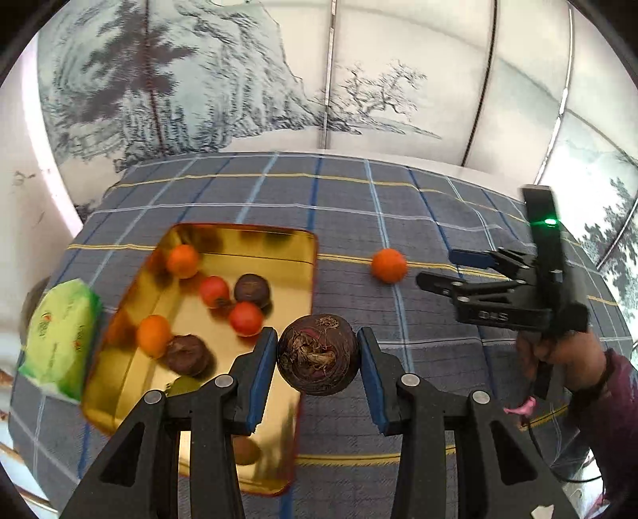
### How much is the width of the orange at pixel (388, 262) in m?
0.041

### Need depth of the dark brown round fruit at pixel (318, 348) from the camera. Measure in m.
0.100

